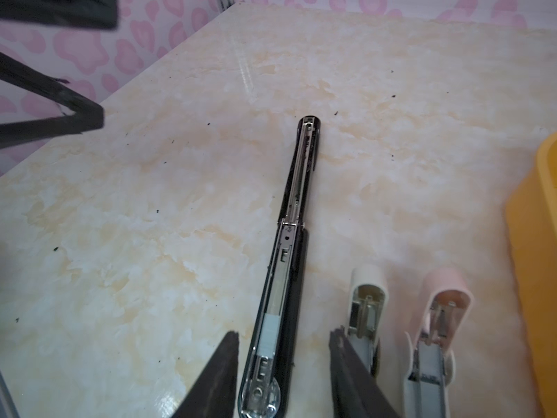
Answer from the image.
**Question:** Am I right that the spot at column 547, row 230 is closer to the camera than the spot at column 508, row 312, or not? True or false?
**Answer:** true

**Question:** How far off is the spot at column 80, row 27 from whoever took this picture? Use centimeters.
**Answer:** Somewhere near 8.6 cm.

**Question:** The yellow tray at column 542, row 253 is how far from the camera? Use centimeters.
**Answer:** That's 15.1 cm.

**Question:** Could you estimate how far the spot at column 158, row 179 is from the camera? Use centimeters.
**Answer:** I'd estimate 31.9 cm.

**Question:** Checking: how far is the spot at column 391, row 238 from my camera right now? Use centimeters.
**Answer:** It's 22.2 cm away.

**Question:** Checking: how far is the spot at column 482, row 163 from my camera right now? Use centimeters.
**Answer:** About 24.5 cm.

